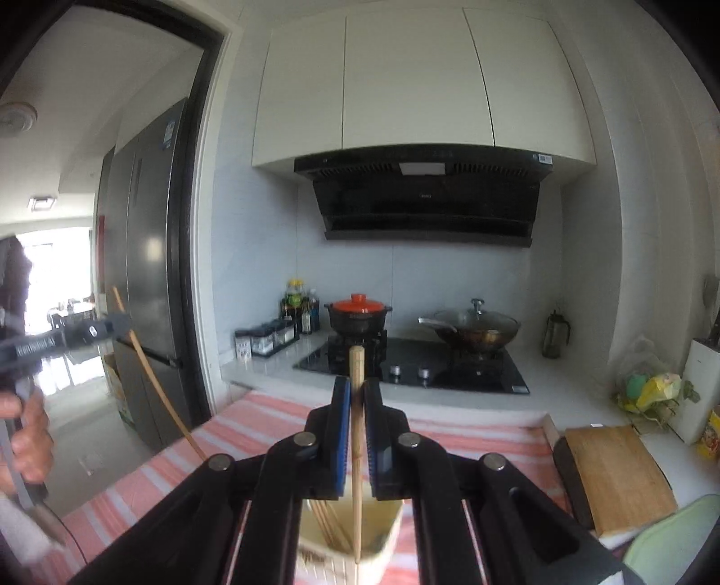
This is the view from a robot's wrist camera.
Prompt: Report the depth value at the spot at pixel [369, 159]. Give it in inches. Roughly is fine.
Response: 31

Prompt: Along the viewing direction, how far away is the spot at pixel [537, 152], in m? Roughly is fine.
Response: 0.60

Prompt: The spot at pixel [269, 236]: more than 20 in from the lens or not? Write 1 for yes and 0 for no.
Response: 1

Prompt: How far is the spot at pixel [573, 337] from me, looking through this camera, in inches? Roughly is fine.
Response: 31

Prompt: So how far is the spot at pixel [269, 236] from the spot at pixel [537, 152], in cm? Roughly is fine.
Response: 105

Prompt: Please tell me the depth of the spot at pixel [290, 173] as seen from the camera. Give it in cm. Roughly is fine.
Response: 103

